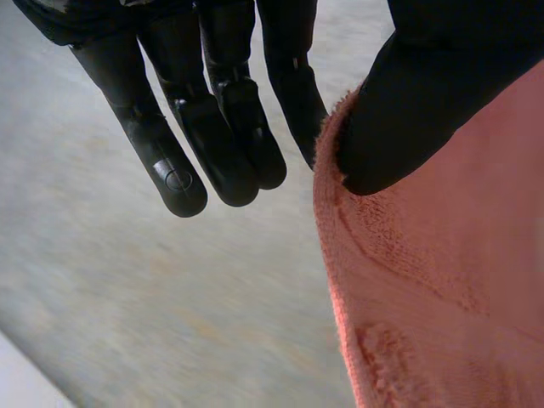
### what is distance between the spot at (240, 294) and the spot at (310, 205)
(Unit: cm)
19.1

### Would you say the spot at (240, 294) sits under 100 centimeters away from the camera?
yes

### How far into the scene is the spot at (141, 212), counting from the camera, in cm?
64.5

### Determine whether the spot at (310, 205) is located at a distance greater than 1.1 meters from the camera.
no

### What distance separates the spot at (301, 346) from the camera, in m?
0.506

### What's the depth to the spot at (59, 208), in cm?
68.6

